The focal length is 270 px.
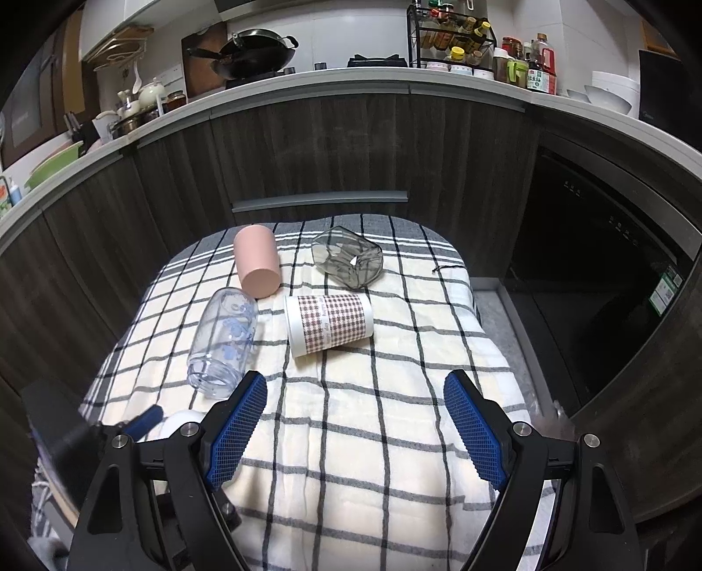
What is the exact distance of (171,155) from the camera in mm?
664

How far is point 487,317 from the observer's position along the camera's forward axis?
0.963 m

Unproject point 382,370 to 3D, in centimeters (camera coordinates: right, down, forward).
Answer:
(3.0, 7.6, 29.0)

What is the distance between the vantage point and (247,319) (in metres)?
0.293

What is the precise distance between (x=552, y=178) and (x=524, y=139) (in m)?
0.166

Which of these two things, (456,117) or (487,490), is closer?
(487,490)

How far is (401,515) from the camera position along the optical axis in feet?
0.574

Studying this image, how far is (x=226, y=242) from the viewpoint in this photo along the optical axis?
52.3cm

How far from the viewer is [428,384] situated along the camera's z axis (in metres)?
0.268

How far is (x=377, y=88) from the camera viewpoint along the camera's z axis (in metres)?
0.557

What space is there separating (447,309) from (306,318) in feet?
0.623

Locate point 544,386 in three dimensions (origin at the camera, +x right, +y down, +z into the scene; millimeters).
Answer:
(571, 256, 639)

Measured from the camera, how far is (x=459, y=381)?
10.0 cm

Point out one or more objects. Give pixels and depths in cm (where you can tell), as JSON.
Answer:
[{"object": "checked paper cup", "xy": [327, 325], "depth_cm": 27.7}, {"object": "pink cup", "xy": [256, 261], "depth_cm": 36.1}, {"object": "grey glass", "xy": [349, 261]}, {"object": "clear plastic bottle", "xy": [223, 340]}, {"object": "white cup", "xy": [177, 421]}]

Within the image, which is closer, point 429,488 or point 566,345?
point 429,488

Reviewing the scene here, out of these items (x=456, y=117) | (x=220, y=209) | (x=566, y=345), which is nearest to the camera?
(x=566, y=345)

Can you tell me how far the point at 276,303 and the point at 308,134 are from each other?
0.556 m

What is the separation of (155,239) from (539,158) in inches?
55.21
